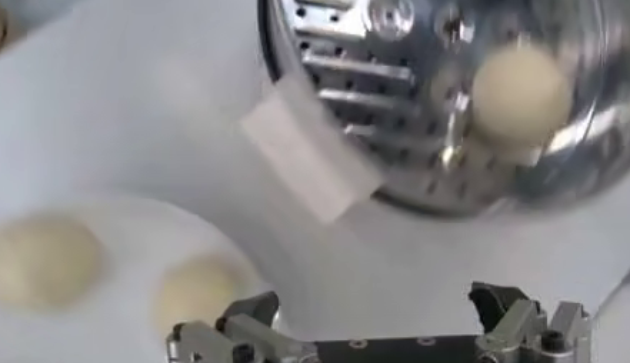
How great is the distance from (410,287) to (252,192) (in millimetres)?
198

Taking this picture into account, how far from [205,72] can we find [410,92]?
0.22 meters

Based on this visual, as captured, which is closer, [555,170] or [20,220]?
[555,170]

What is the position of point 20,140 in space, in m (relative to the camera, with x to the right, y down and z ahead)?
(-0.257, -0.036, 0.431)

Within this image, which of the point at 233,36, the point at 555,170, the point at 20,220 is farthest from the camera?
the point at 233,36

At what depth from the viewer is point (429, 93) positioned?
35.2cm

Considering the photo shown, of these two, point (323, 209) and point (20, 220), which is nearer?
point (323, 209)

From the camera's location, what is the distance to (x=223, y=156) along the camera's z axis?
46.8cm

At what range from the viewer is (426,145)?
0.35 meters

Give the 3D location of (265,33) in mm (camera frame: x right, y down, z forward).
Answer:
(-35, -105, 339)

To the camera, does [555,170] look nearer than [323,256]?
Yes

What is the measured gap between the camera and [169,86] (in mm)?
460

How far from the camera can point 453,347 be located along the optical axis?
6.09 inches

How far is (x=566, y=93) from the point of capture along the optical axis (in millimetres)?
319

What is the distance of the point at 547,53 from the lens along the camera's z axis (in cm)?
33.3

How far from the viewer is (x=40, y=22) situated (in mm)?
898

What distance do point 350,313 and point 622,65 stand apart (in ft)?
1.09

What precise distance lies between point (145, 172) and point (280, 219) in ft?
0.44

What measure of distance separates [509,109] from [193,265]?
30.5 centimetres

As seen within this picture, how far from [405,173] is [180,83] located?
24.4 centimetres

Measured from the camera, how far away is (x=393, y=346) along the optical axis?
157 millimetres

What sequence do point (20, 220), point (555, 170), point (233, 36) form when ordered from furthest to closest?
1. point (233, 36)
2. point (20, 220)
3. point (555, 170)

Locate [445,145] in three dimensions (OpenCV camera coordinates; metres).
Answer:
(0.100, -0.028, 0.354)
